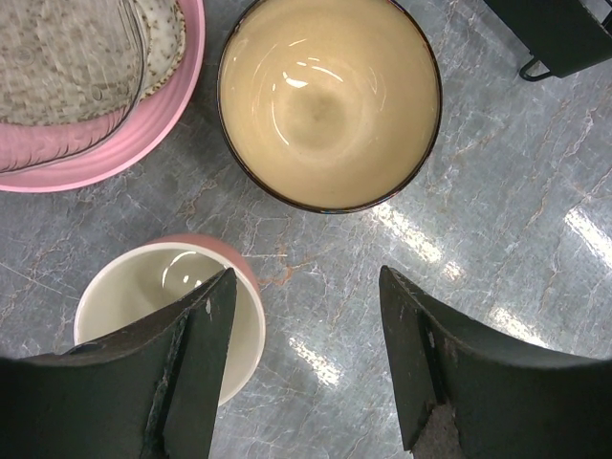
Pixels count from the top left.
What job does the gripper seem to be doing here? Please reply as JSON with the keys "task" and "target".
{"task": "picking up or placing a piece of dishware", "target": "pink cup or bowl with a cream inside"}
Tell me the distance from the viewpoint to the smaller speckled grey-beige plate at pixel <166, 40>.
238 millimeters
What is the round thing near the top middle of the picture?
A tan bowl with a dark rim
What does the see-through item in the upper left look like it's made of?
Clear glass or plastic
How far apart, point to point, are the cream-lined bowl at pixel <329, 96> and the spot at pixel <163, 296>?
183 millimeters
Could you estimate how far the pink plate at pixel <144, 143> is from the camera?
227 millimeters
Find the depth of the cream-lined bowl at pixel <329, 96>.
261 millimeters
